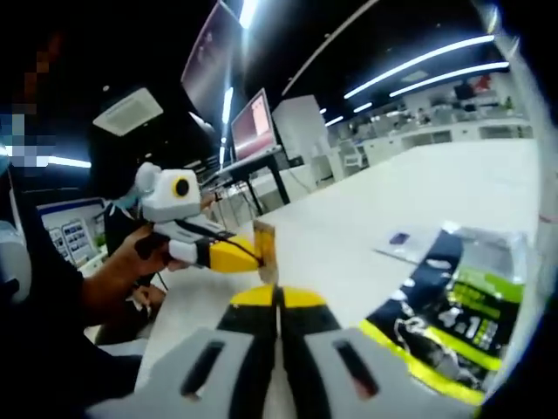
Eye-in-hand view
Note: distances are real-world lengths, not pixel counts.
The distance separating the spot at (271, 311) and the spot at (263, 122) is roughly 0.69m.
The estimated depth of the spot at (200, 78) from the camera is 0.72m.
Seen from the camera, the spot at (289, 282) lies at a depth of 0.20m.
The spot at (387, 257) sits 0.17m from the camera.
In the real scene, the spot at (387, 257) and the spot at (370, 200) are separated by 0.20m, point to point.
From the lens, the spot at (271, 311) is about 0.08m away.
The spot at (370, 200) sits 0.34m from the camera.
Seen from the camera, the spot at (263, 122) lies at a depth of 0.65m.
